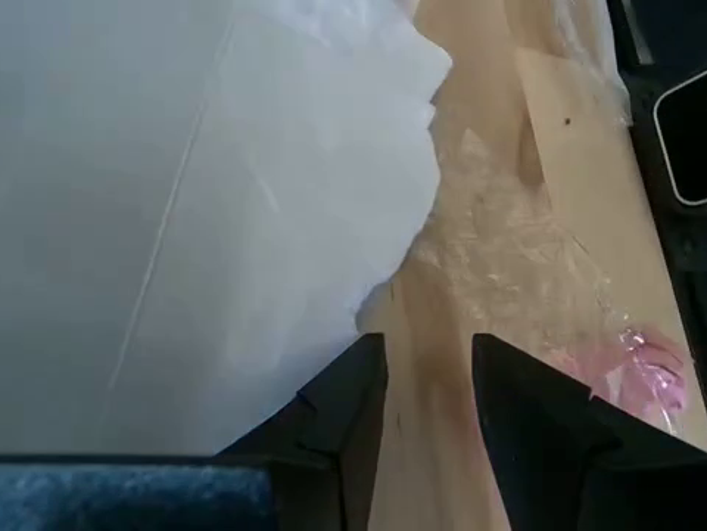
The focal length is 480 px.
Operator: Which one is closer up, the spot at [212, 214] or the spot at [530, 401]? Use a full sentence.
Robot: The spot at [212, 214] and the spot at [530, 401] differ in depth, and the closer of them is the spot at [530, 401].
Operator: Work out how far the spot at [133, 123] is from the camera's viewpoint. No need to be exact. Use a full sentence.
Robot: By my estimate, the spot at [133, 123] is 102 millimeters from the camera.
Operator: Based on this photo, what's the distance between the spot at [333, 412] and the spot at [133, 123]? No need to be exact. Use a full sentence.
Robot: distance from the spot at [333, 412] to the spot at [133, 123] is roughly 75 millimeters
